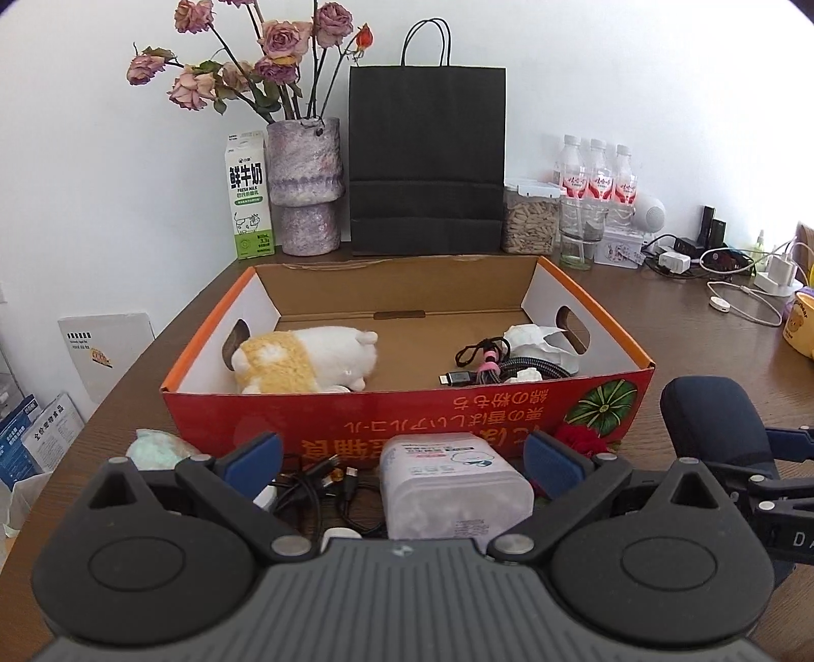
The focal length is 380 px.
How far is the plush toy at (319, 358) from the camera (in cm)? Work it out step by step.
Physical size ≈ 12.4 cm
Edge pixels: (227, 362), (376, 357)
Apparent size = √((376 - 227)² + (362 - 357)²) = 149 px
Depth = focal length × physical size / apparent size = 380 × 12.4 / 149 = 31.6 cm
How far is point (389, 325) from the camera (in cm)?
43.0
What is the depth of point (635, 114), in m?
0.595
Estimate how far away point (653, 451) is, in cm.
24.9
